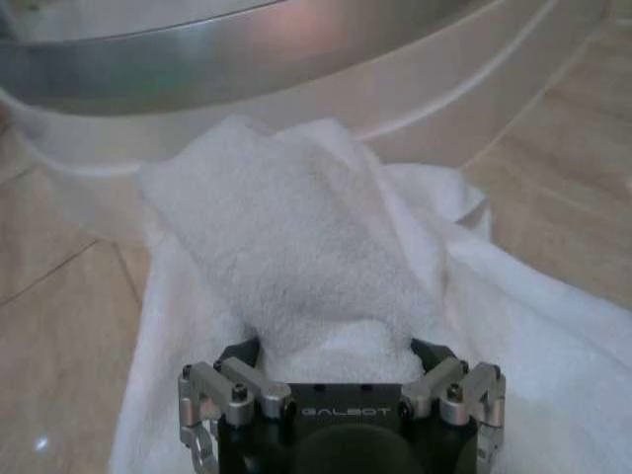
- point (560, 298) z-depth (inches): 11
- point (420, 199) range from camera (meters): 0.35
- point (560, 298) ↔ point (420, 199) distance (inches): 6
